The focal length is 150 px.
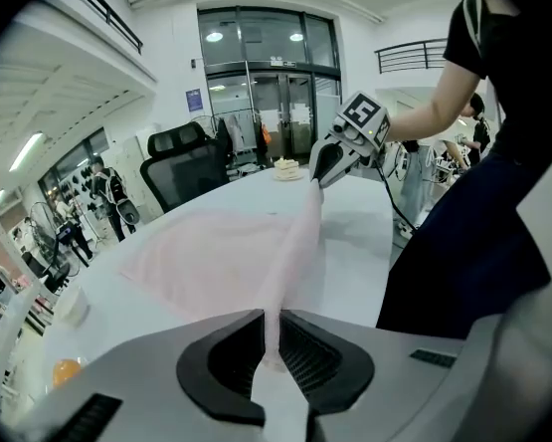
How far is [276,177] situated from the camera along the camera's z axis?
2.214 feet

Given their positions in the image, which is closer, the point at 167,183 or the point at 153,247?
the point at 153,247

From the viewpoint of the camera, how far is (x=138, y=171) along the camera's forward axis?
7.761ft

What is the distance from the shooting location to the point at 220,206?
1.613 feet

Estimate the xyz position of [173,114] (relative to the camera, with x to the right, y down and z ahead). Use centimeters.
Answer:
(-212.8, -229.9, 246.3)

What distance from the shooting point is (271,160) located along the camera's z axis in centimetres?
391.2

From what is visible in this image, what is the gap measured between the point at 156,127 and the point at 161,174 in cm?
291.1

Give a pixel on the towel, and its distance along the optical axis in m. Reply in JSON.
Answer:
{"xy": [242, 259], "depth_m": 0.274}

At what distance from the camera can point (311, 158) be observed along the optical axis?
0.307m

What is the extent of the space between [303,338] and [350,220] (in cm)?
33.8

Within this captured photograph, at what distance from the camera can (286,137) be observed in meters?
3.814

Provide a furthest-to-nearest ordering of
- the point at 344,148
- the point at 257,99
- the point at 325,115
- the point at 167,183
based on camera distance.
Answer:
the point at 325,115 > the point at 257,99 > the point at 167,183 > the point at 344,148

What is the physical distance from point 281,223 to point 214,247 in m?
0.168

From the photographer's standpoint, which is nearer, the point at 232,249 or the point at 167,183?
the point at 232,249

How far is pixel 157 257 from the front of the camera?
0.298 meters

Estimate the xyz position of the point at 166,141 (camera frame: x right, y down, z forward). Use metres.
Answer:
(-0.654, -0.494, 0.737)

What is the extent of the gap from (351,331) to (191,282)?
264 mm

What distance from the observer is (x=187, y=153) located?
80.3cm
